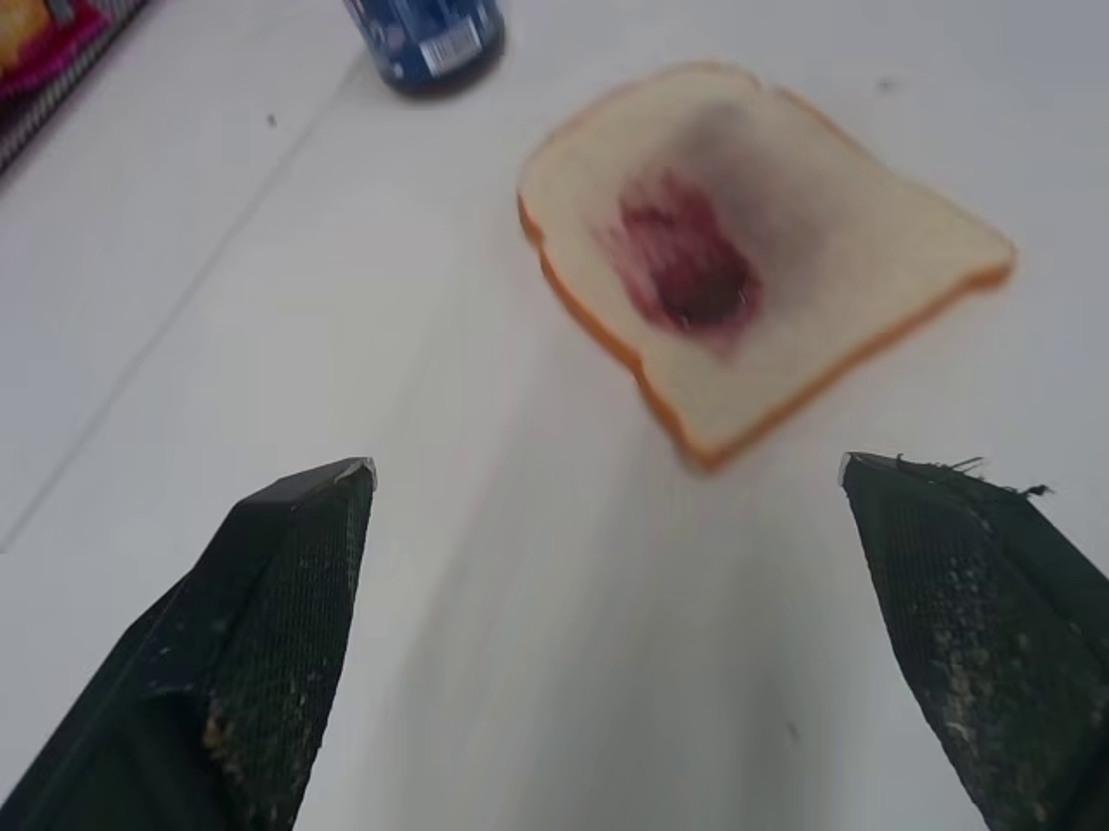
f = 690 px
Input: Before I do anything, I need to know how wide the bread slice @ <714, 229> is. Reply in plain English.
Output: The estimated width of the bread slice @ <714, 229> is 101 mm.
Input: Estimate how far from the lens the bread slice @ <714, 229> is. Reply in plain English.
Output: The distance between the lens and the bread slice @ <714, 229> is 208 mm.
